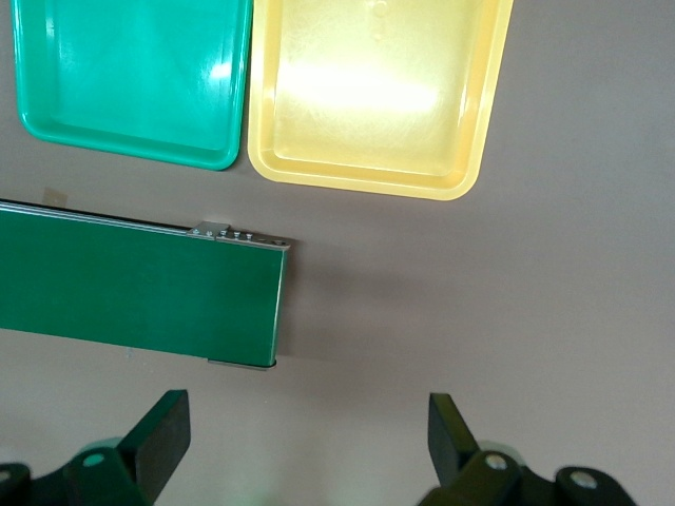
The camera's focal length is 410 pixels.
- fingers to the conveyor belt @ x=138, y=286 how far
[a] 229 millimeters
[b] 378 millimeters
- b
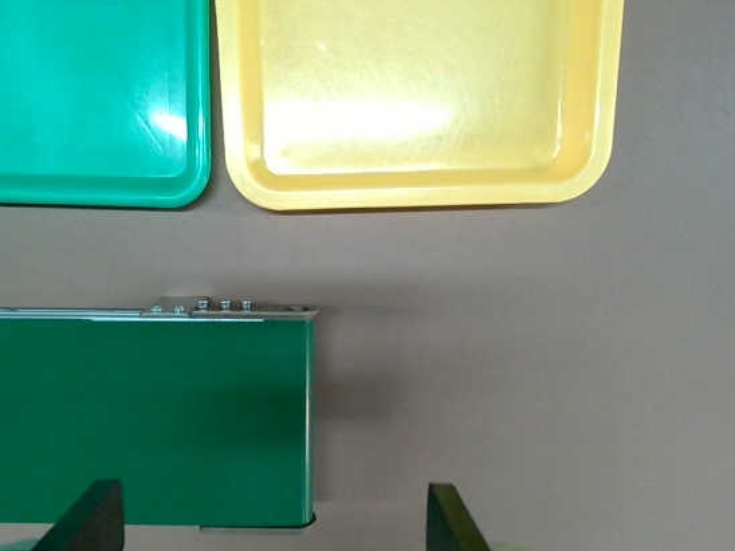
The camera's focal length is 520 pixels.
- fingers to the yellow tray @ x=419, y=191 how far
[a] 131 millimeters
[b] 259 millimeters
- b
